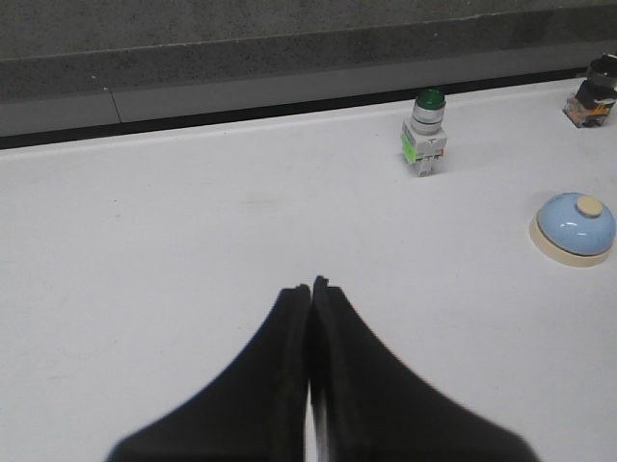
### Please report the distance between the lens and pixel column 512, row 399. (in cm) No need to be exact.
~32 centimeters.

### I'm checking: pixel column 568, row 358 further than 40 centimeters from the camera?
No.

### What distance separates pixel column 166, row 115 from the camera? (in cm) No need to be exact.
~51 centimeters.

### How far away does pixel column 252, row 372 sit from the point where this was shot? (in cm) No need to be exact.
~8 centimeters.

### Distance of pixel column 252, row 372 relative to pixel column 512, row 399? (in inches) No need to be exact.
~12 inches.

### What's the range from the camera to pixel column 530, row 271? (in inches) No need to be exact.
~15 inches.

